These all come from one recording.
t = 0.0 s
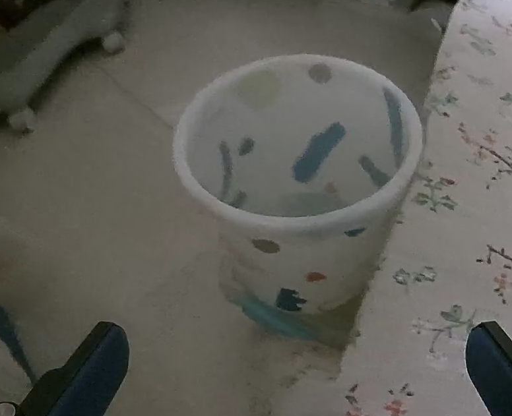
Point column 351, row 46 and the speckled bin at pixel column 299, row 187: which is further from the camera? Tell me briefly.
Point column 351, row 46 is farther.

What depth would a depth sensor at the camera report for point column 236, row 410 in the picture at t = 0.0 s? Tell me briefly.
Close to 474 millimetres.

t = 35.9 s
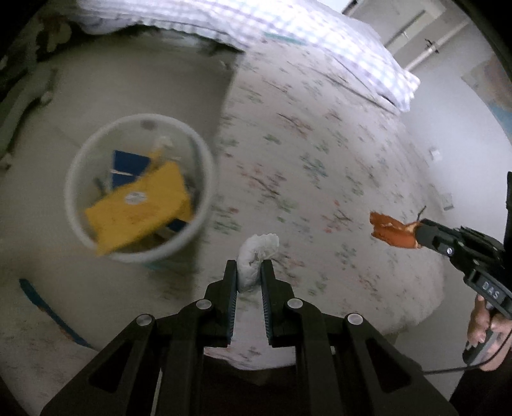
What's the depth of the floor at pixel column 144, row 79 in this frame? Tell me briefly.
Approximately 549 millimetres.

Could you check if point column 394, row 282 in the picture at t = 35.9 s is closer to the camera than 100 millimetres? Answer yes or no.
No.

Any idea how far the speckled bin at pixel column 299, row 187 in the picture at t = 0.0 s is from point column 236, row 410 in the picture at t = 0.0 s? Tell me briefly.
291 millimetres or so.

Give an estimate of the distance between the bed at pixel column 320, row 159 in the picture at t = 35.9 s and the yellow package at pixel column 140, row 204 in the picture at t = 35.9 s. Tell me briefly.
Looks like 241 millimetres.

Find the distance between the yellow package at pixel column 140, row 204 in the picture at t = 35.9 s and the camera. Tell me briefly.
About 184 millimetres.

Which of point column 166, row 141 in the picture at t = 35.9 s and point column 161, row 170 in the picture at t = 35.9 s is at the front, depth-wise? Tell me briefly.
Closer: point column 161, row 170 in the picture at t = 35.9 s

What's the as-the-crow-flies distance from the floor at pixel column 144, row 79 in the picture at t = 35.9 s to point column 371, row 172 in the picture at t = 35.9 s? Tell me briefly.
Just about 820 millimetres.

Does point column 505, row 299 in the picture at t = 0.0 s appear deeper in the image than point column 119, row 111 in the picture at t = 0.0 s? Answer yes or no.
No.

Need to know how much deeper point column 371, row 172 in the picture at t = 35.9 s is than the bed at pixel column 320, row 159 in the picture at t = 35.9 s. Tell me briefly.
Estimated 47 millimetres.

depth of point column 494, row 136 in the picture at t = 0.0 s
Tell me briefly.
Its depth is about 254 millimetres.

